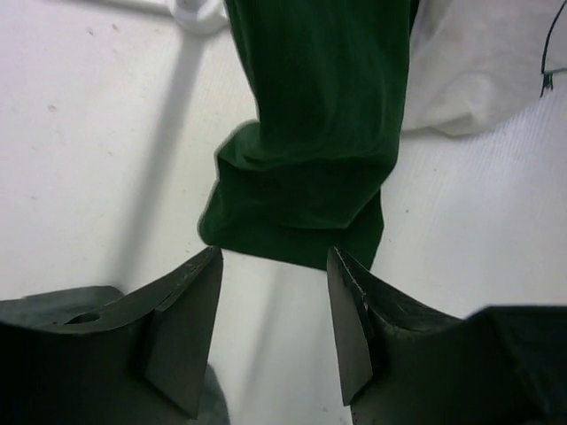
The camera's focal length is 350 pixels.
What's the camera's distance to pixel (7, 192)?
37.4 centimetres
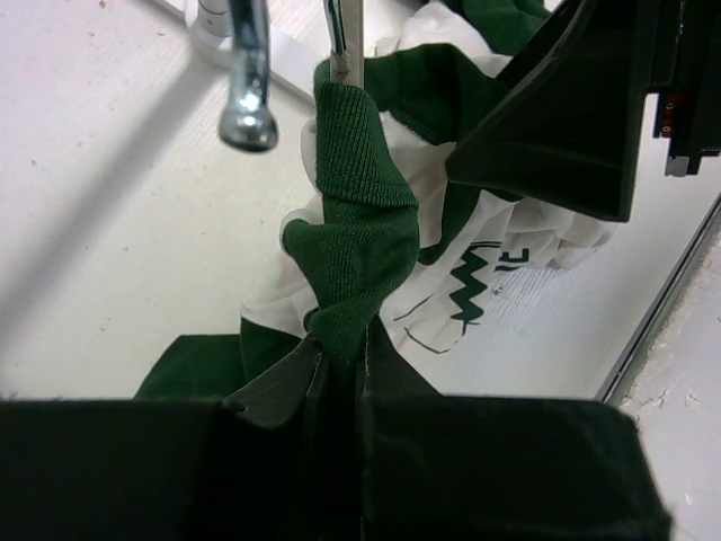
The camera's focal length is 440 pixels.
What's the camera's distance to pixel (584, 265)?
35.6 centimetres
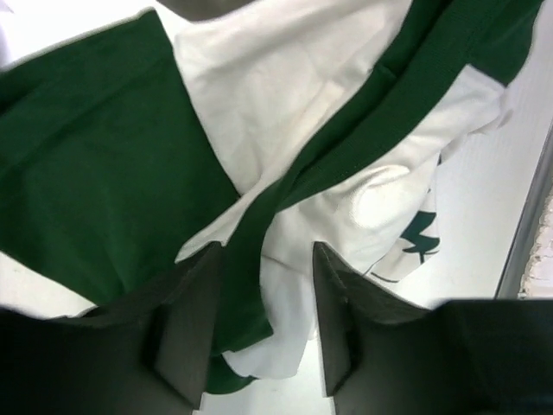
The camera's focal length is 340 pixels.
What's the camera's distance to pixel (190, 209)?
20.2 centimetres
